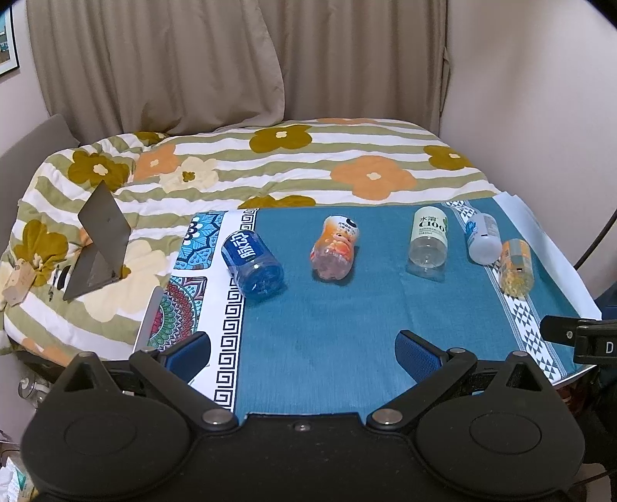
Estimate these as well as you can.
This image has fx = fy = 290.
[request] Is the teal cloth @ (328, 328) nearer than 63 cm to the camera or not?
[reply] yes
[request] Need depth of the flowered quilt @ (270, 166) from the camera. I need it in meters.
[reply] 1.034 m from the camera.
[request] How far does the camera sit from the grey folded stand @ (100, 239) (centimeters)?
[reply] Estimated at 62.7 cm.
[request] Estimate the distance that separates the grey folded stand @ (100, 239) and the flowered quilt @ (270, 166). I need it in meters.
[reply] 0.657 m or so.
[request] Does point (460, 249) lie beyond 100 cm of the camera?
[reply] no
